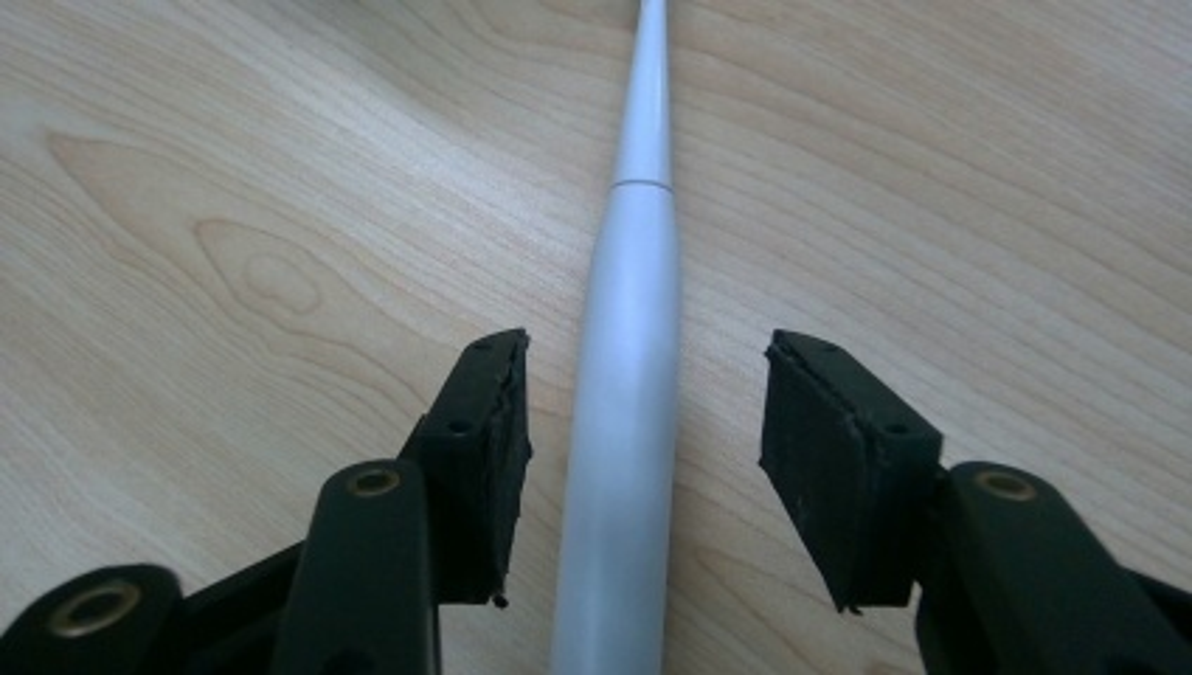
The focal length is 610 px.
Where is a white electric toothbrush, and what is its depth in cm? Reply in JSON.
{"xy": [628, 350], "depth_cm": 13.8}
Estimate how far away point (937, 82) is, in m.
0.166
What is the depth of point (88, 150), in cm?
18.0
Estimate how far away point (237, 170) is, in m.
0.176
